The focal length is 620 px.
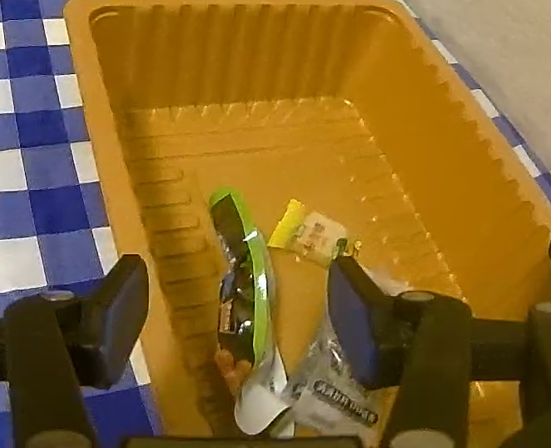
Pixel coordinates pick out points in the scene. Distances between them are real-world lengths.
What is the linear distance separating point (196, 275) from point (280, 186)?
78 mm

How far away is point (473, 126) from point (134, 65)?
0.190m

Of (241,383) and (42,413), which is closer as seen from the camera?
(42,413)

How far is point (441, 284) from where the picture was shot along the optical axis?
0.336 metres

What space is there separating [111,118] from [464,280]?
20.7 centimetres

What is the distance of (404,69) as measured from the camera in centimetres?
36.5

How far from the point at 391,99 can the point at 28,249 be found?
229mm

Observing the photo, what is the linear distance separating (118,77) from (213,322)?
14.3 cm

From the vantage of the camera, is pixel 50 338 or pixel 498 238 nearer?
pixel 50 338

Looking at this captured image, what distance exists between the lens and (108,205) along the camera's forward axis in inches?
9.13

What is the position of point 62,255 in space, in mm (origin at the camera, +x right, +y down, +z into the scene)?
(-100, 17, 284)

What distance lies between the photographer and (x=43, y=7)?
379 mm

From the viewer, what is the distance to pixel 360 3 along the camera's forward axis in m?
0.364

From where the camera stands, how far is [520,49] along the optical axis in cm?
41.9

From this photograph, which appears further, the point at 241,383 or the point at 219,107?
the point at 219,107

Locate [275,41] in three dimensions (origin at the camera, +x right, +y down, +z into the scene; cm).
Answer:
(0.1, -10.7, 35.4)

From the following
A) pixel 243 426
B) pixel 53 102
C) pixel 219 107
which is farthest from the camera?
pixel 219 107

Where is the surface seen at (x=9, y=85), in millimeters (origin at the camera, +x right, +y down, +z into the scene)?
(-155, -77, 332)

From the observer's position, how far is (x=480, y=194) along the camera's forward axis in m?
0.325

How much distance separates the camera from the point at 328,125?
384 mm

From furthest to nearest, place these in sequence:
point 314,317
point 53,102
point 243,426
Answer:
point 53,102
point 314,317
point 243,426

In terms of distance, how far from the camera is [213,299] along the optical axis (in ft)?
0.962

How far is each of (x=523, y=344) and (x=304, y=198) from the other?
25.4cm
